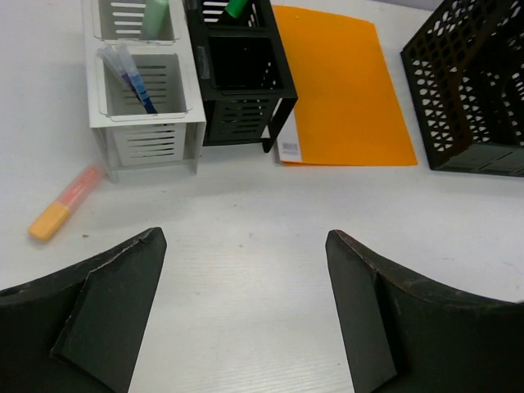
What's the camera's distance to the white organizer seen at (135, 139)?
approx. 0.340 m

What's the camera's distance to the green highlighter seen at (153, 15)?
approx. 0.372 m

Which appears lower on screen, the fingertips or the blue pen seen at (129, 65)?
the fingertips

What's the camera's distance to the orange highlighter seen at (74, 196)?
approx. 0.381 m

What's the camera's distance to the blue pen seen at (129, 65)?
approx. 0.320 m

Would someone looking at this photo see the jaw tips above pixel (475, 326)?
yes

